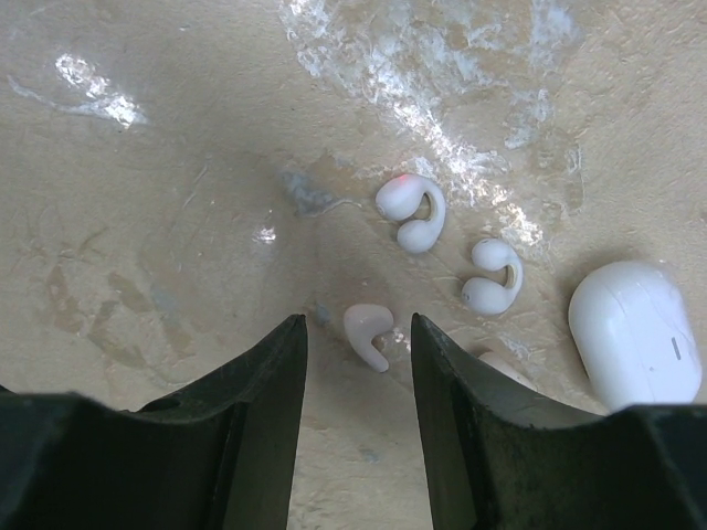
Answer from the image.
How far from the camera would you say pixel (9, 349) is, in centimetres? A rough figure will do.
17 cm
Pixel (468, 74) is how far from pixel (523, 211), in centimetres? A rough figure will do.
5 cm
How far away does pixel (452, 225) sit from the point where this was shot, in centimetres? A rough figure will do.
16 cm
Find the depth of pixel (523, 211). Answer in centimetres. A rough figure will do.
16 cm
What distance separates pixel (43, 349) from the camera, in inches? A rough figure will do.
7 in
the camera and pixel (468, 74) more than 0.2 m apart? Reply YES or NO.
NO
